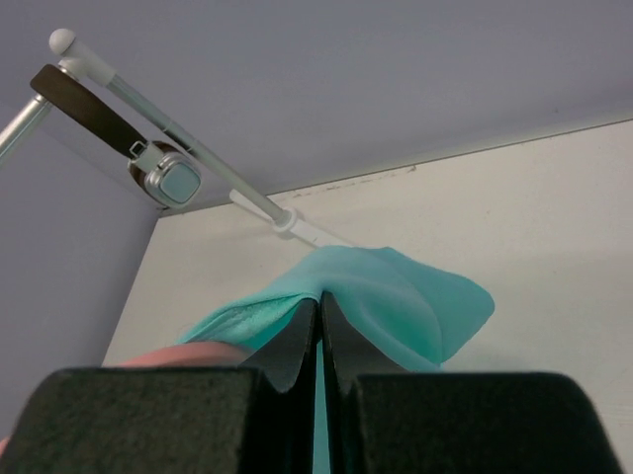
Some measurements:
Question: Can you tell me whether the spot at pixel column 129, row 294 or the spot at pixel column 583, row 124 is closer to the camera?
Answer: the spot at pixel column 583, row 124

Question: How far is the spot at pixel column 140, row 195 from the spot at pixel column 583, row 124?
Answer: 94.3 cm

Question: What's the depth of the spot at pixel column 314, row 171 in this frame?
Answer: 78.3 cm

Question: Is it the spot at pixel column 554, row 342 or the spot at pixel column 29, row 298 that's closer to the camera?
Answer: the spot at pixel column 554, row 342

Question: Quick one: depth of the spot at pixel column 140, row 195?
Answer: 98.0 cm

